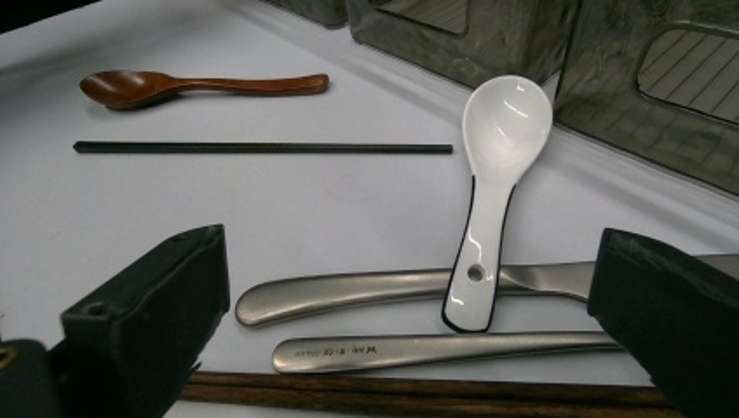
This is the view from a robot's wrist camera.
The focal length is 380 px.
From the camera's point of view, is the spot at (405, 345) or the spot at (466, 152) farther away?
The spot at (466, 152)
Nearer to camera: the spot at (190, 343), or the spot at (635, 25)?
The spot at (190, 343)
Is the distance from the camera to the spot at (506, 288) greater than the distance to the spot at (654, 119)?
Nope
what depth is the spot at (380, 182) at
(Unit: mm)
189 mm
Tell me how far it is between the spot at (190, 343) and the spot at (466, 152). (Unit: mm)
144 mm
